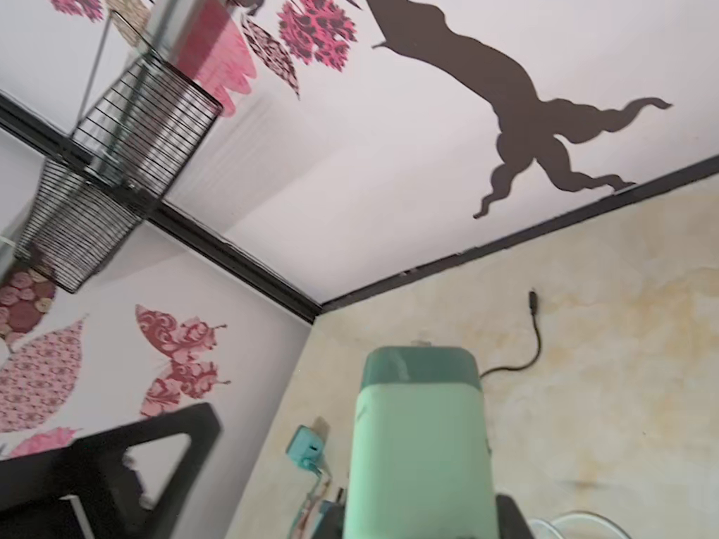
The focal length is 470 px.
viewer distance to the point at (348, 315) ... 809mm
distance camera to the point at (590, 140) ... 453mm
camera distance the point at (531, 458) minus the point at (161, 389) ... -432mm
